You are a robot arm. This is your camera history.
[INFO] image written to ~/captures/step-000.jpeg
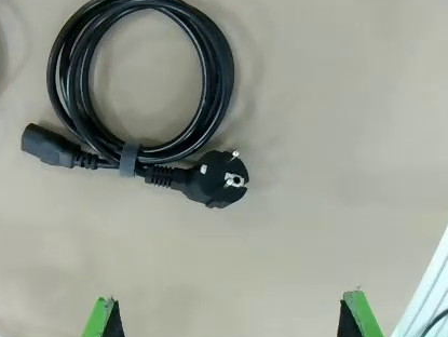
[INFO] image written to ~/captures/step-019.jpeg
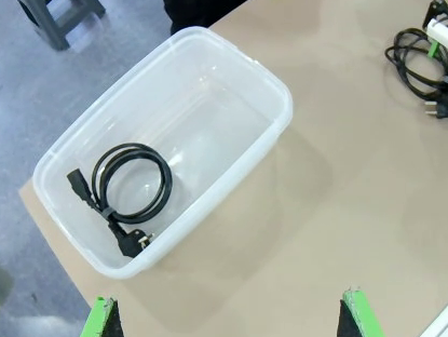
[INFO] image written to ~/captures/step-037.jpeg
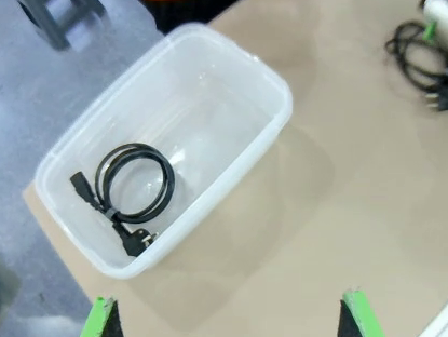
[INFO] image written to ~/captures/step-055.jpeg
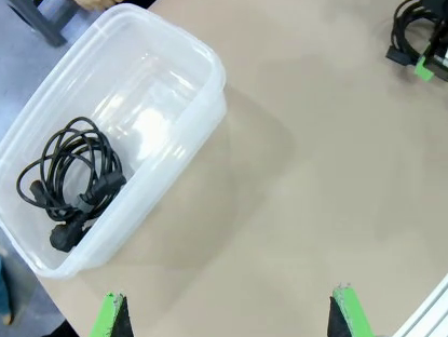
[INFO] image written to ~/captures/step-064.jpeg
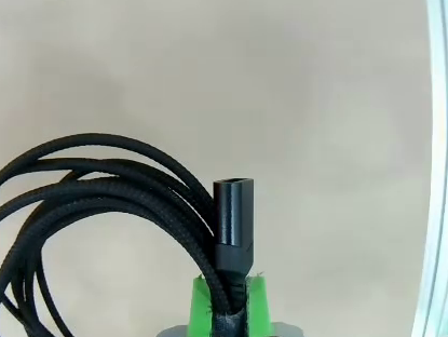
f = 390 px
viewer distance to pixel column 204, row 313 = 11.9 centimeters.
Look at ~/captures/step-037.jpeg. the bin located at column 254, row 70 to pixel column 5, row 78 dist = 194.2 centimeters.
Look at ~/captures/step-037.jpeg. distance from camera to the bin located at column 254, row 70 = 50.9 centimeters.
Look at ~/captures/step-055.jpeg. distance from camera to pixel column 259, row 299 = 45.8 centimeters.
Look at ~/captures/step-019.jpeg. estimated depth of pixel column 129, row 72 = 53.7 centimeters.
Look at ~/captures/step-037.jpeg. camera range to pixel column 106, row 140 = 57.1 centimeters.
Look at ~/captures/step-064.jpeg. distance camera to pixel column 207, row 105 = 33.6 centimeters.
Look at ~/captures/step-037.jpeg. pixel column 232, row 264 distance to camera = 54.0 centimeters.
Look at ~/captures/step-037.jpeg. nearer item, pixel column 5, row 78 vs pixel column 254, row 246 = Pixel column 254, row 246.
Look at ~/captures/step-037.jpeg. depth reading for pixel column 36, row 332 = 143.9 centimeters.
